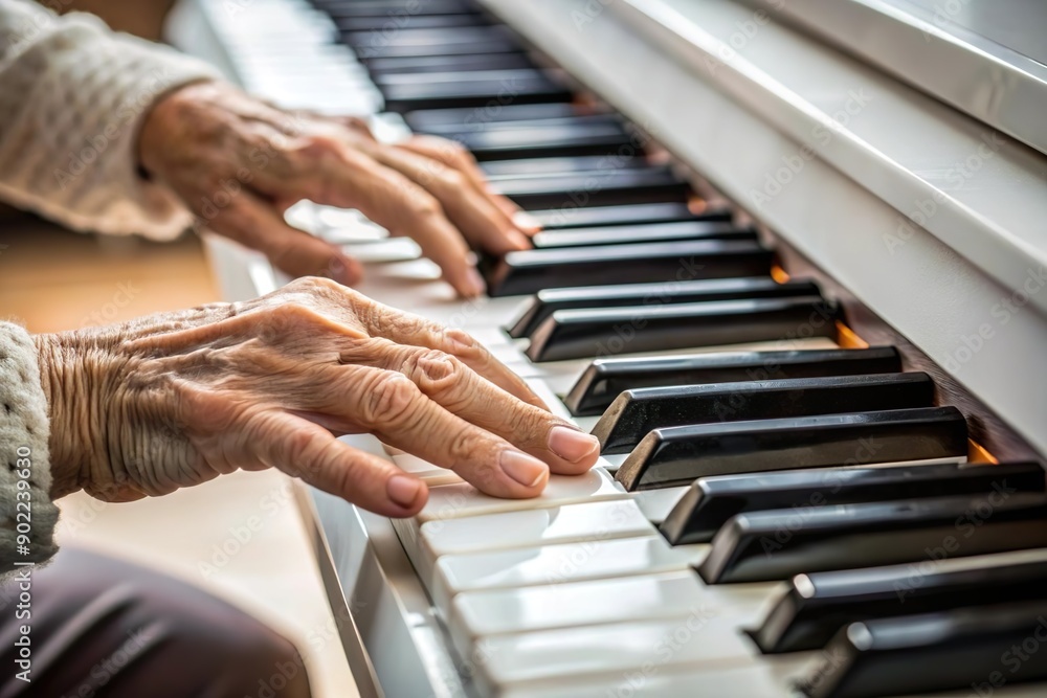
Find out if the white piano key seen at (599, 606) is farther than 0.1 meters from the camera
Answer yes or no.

yes

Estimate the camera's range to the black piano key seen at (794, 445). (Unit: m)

Maybe 0.390 meters.

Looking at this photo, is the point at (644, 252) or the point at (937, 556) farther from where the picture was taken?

The point at (644, 252) is further.

